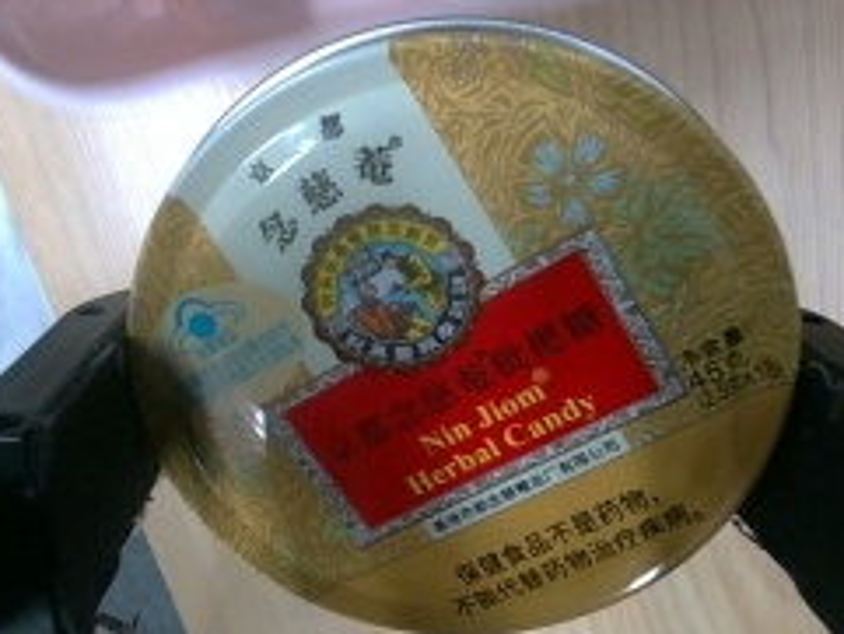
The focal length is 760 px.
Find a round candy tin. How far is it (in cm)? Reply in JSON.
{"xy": [467, 324], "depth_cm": 7.7}
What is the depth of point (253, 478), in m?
0.085
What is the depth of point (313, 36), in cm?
23.8
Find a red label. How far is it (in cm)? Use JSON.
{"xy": [407, 432], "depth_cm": 8.1}
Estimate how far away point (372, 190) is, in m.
0.074
